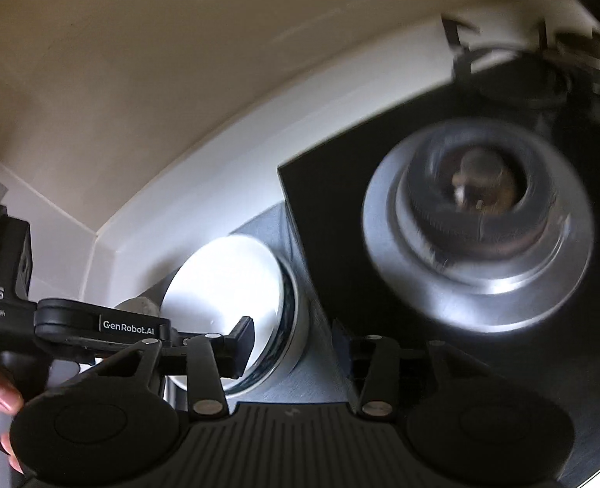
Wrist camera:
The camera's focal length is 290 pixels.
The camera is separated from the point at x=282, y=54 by 12in.
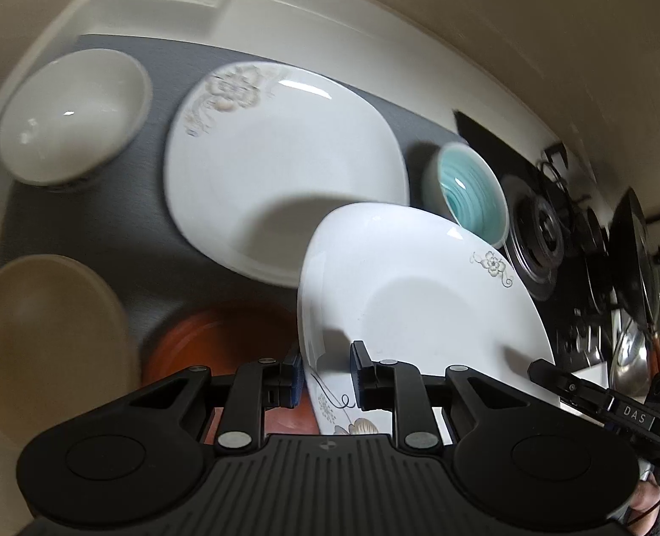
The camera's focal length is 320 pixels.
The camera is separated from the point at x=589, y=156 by 22in.
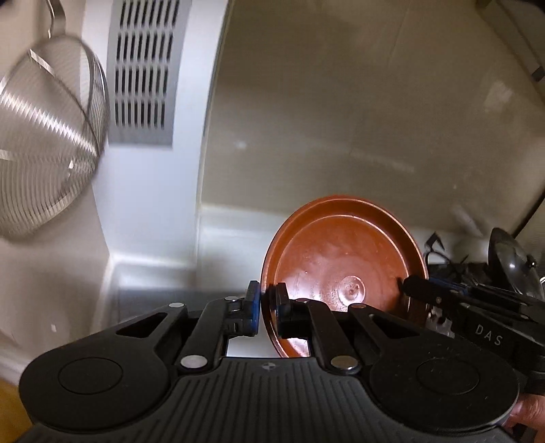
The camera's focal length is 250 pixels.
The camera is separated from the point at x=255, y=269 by 20in.
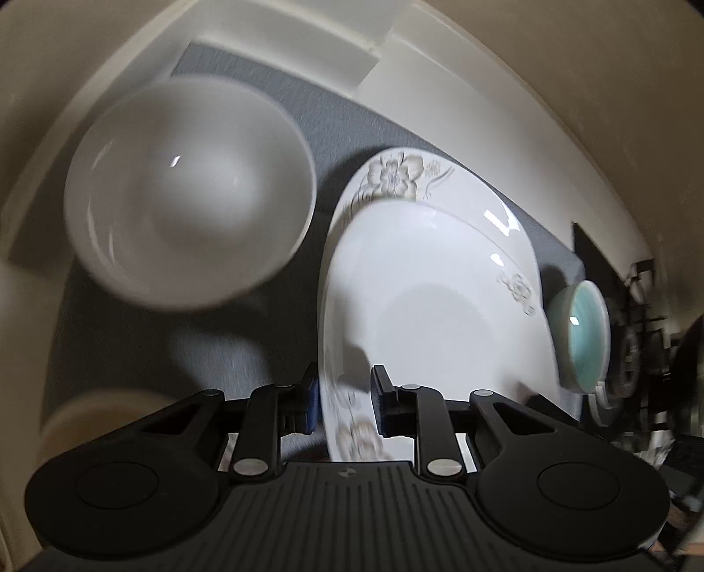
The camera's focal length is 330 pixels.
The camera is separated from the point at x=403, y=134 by 10in.
